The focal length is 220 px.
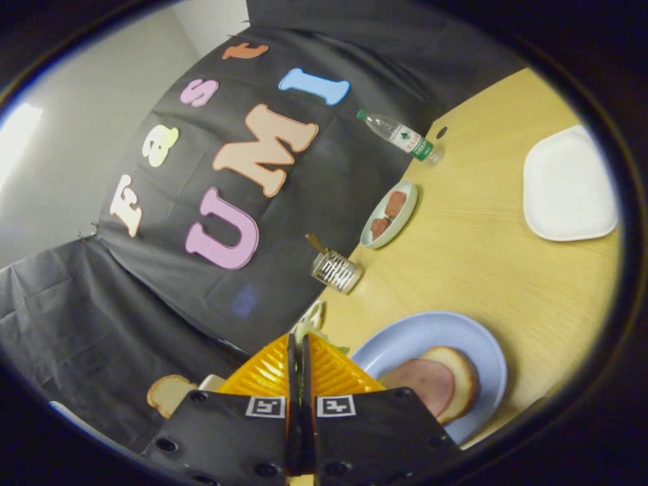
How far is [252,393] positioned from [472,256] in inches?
9.58

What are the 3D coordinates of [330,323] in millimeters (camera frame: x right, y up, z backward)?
(18, -212, -479)

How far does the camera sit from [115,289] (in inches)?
26.64

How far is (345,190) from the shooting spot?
2.657 ft

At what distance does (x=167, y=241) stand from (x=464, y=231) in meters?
1.11

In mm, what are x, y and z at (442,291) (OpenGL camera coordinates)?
(136, -61, -220)

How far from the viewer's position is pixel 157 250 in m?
0.86

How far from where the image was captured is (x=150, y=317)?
70.2 centimetres

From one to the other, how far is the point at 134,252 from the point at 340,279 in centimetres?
108.1

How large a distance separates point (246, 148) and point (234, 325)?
89.6 cm

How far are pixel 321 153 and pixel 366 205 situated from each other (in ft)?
0.93

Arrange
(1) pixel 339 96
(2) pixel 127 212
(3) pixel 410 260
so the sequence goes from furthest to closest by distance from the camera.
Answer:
1. (2) pixel 127 212
2. (1) pixel 339 96
3. (3) pixel 410 260

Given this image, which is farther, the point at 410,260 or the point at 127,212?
the point at 127,212

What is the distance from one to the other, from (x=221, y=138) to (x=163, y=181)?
377 millimetres

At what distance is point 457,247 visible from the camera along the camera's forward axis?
0.24 metres

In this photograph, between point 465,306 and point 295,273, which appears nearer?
point 465,306

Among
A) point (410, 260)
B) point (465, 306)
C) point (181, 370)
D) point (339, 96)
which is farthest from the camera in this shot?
point (339, 96)

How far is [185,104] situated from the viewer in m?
0.73

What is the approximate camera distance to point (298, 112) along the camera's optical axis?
0.75 metres

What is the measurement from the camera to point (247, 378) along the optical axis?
83 millimetres

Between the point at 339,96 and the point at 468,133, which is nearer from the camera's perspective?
the point at 468,133

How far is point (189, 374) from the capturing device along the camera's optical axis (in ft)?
1.93

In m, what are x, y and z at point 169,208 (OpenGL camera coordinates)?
(-0.708, 0.196, -0.837)
